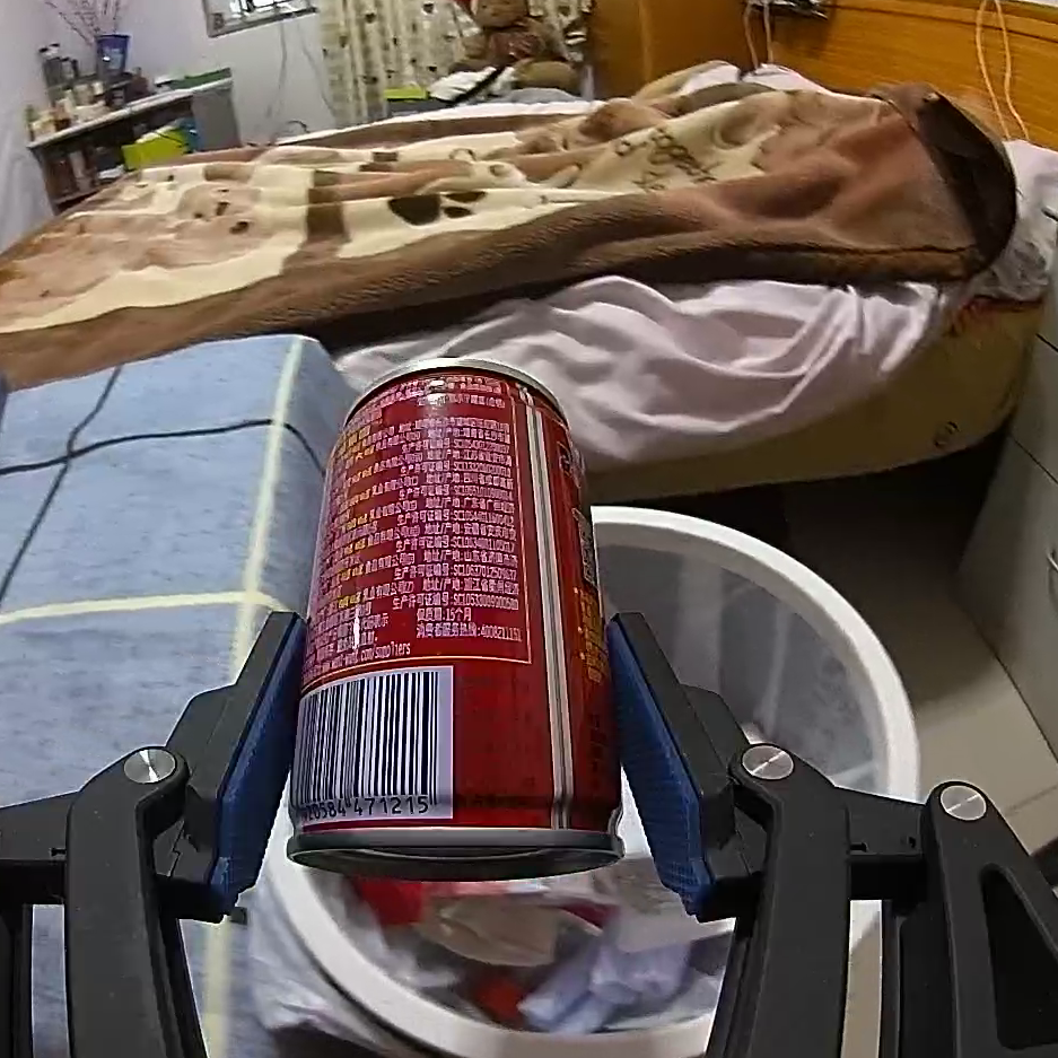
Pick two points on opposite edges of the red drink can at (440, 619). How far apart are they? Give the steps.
Physical size: about 4.4 cm
Endpoints: (309, 619), (602, 619)
Size in pixels = 602 - 309 = 293 px
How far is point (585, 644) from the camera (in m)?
0.097
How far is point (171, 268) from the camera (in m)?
0.915
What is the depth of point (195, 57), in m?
2.335
